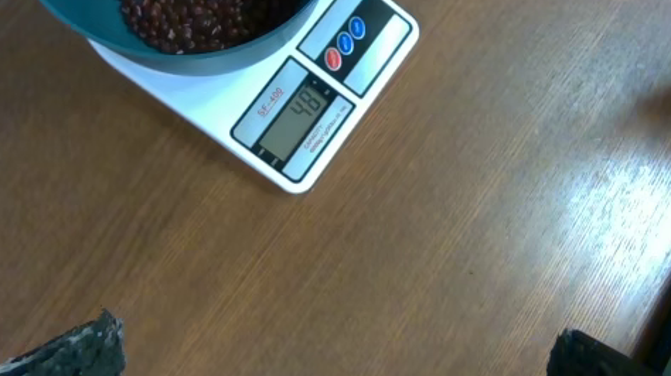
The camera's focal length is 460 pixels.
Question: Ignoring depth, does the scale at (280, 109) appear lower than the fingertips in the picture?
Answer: Nope.

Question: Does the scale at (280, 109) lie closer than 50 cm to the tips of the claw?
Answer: Yep.

